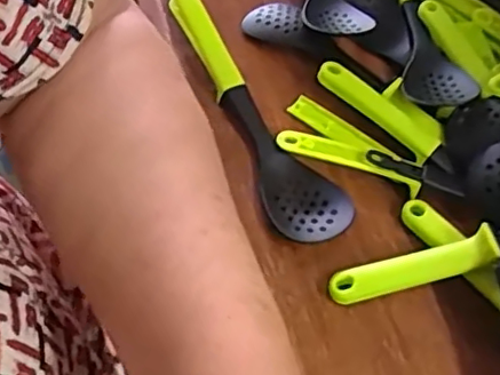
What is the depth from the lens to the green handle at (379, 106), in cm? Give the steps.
Opposite edges: (325, 62), (435, 150)
Real size across the view ≈ 7.7 cm
Apparent size = √((435 - 325)² + (150 - 62)²) = 141 px
Focal length ≈ 660 px
Depth = focal length × real size / apparent size = 660 × 7.7 / 141 = 36.0 cm
